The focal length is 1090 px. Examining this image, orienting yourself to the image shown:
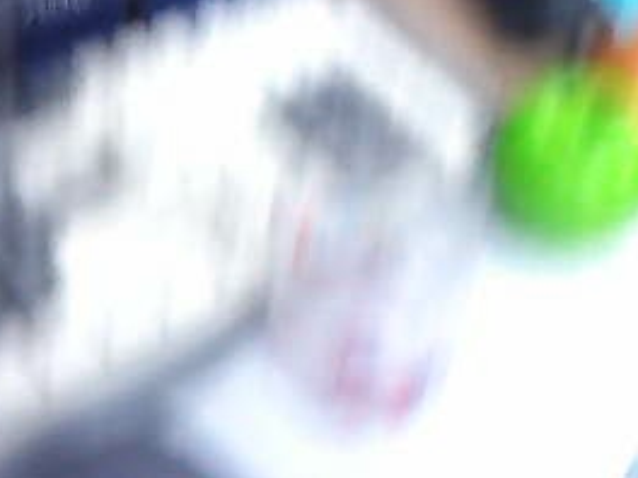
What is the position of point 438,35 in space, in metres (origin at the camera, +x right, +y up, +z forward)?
(0.063, 0.110, 0.583)

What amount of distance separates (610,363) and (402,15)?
23.4 centimetres

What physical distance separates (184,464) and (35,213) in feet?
0.378

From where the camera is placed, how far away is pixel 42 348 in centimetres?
40.9

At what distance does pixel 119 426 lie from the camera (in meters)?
0.404

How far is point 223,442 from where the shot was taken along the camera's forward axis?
42.7 centimetres

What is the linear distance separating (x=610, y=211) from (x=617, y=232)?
2.7cm

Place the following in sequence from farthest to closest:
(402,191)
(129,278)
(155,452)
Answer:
(402,191)
(129,278)
(155,452)

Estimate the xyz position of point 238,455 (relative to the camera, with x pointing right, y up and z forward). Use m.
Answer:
(-0.029, -0.079, 0.424)

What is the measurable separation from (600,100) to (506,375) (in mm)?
130

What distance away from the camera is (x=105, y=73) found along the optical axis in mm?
487

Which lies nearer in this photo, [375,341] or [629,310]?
[375,341]

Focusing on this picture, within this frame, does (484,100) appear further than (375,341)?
Yes

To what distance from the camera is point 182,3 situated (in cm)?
57.9

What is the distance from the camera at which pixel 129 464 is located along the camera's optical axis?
1.290ft

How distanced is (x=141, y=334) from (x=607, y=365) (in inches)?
7.44

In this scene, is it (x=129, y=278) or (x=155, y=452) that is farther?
(x=129, y=278)

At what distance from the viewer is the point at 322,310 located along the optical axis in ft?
1.299

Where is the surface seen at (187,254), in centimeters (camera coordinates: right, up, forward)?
(-5.0, -0.6, 44.2)

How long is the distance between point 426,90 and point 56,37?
16.9 cm

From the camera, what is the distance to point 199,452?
0.398 meters

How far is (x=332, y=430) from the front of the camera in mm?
432

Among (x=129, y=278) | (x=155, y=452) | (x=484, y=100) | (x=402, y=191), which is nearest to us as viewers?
(x=155, y=452)
